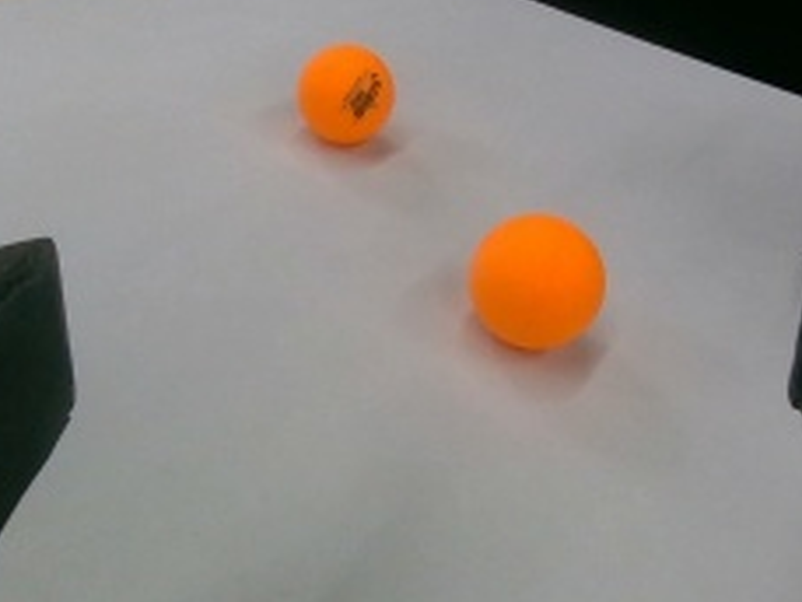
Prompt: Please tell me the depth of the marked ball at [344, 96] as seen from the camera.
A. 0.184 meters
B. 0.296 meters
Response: B.

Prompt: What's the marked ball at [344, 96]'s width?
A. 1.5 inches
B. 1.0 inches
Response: A.

